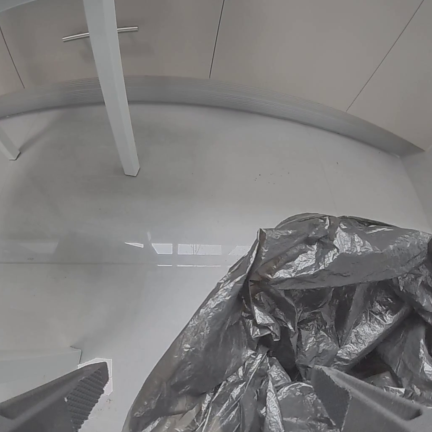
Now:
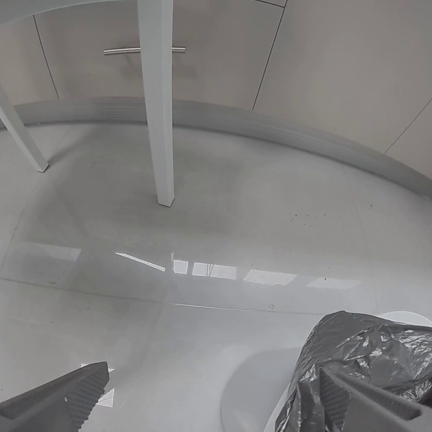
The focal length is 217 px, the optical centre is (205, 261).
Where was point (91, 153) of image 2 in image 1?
[59, 136]
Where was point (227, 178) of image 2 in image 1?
[190, 146]
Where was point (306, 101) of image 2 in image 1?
[261, 66]
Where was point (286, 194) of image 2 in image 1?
[249, 156]
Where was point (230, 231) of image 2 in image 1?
[195, 194]
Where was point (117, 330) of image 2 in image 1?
[94, 294]
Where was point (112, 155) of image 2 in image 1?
[79, 136]
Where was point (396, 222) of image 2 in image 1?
[364, 178]
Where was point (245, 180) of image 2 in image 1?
[208, 146]
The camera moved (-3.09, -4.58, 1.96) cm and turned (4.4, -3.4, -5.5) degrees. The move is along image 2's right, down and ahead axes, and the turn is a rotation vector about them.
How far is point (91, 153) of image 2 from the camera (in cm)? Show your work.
Match in image 1: (59, 136)
Lens distortion: too large to triangulate
Depth: about 46.0 cm
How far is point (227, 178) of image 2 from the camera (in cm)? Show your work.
Match in image 1: (190, 146)
Lens distortion: too large to triangulate
Depth: about 47.4 cm
